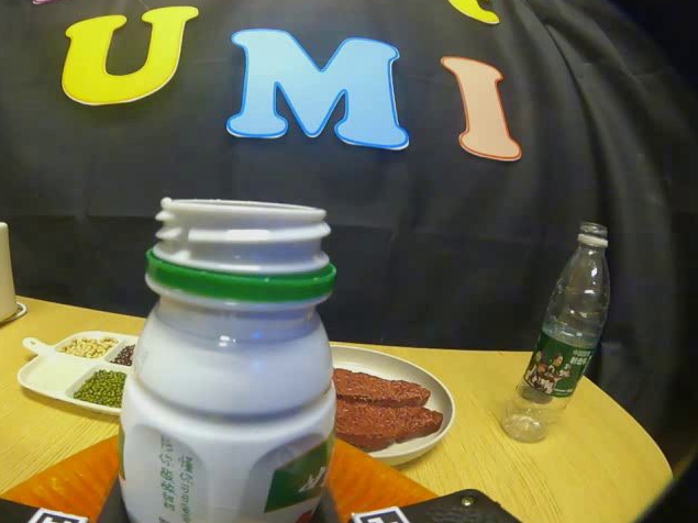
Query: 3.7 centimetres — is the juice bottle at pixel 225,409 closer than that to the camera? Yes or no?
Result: no
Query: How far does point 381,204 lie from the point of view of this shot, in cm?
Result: 63.2
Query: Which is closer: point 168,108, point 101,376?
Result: point 101,376
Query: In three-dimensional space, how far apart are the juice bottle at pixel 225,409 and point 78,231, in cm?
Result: 64.5
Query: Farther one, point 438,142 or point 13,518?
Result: point 438,142
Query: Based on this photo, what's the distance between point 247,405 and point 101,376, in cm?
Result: 28.3
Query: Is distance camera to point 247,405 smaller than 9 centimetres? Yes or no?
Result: yes
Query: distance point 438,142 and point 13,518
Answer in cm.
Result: 73.8
